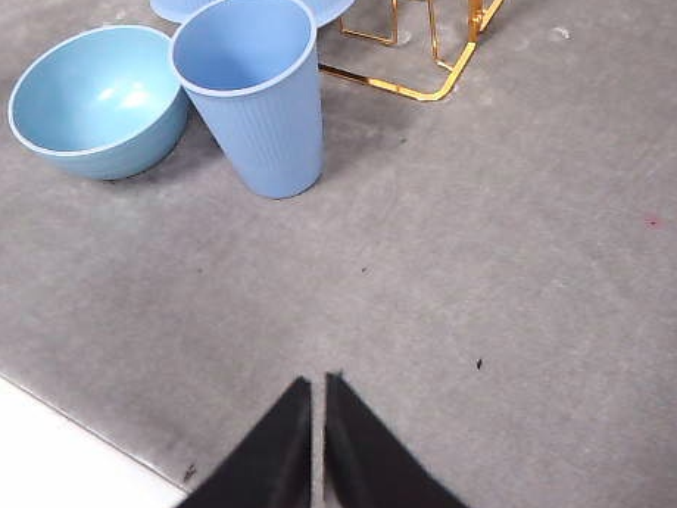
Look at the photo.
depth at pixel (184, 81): 34 centimetres
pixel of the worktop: (568, 270)
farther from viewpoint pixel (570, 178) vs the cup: pixel (570, 178)
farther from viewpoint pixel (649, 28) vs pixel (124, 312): pixel (649, 28)
